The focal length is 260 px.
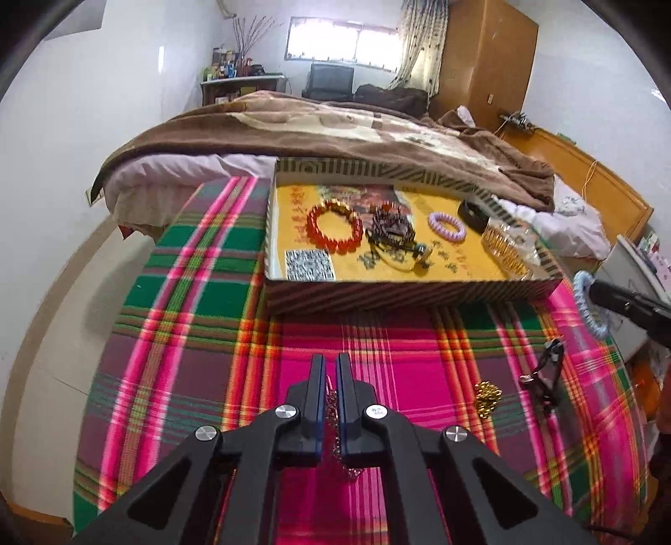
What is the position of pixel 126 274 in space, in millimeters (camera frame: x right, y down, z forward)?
(-868, -80, 826)

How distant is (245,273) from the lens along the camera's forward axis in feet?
0.661

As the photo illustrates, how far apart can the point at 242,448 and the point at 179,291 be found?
0.158 m

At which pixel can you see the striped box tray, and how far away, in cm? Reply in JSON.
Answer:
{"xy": [377, 295], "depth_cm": 17.4}

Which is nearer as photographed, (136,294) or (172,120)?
(136,294)

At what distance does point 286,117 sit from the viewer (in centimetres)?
71.5

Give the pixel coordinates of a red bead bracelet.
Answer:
(334,228)

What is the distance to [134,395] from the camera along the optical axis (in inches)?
4.61

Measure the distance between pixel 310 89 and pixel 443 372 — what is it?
2.678m

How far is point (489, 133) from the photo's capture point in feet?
4.141

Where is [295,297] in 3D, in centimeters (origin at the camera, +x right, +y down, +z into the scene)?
(-2.4, 0.2, 16.4)

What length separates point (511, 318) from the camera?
206 millimetres

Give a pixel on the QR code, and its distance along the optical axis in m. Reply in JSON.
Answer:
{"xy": [309, 263], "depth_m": 0.215}

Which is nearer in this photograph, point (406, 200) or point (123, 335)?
point (123, 335)

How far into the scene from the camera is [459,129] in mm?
1432

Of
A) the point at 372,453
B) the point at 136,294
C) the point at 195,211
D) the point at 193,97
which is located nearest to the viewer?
the point at 372,453

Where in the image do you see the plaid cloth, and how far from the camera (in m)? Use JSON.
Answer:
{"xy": [188, 318], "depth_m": 0.164}

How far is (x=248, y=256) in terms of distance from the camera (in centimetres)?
21.6

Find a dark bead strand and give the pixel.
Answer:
[387, 228]

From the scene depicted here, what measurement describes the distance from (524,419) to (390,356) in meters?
0.122

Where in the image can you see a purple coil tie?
(446, 226)

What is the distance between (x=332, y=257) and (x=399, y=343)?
0.311 ft

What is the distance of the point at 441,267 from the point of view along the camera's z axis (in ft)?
0.773
